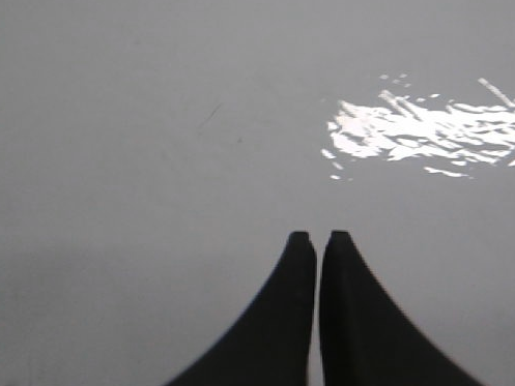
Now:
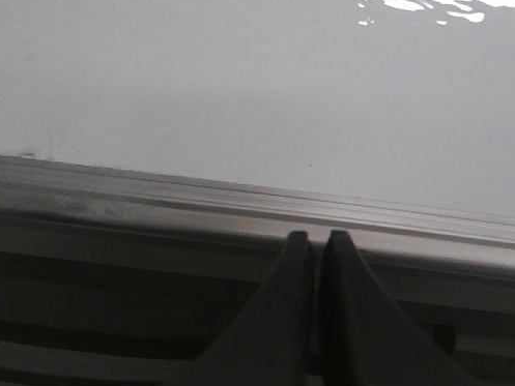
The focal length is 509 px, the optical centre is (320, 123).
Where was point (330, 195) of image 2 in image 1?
out of view
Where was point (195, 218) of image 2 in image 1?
out of view
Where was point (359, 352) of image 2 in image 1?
on the gripper
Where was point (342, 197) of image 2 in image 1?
out of view
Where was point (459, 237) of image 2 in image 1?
out of view
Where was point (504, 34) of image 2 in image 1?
[428, 243]
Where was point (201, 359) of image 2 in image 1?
on the gripper
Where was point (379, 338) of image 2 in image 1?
on the gripper
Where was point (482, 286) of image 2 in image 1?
out of view
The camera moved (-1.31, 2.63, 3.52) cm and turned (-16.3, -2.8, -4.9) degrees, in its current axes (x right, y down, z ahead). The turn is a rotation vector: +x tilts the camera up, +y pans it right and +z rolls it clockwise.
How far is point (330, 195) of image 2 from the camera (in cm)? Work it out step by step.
In image 1: out of view, so can't triangulate
Depth by eye: about 18.9 cm
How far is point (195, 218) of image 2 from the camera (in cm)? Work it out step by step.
In image 1: out of view, so can't triangulate
Depth by eye: about 18.3 cm
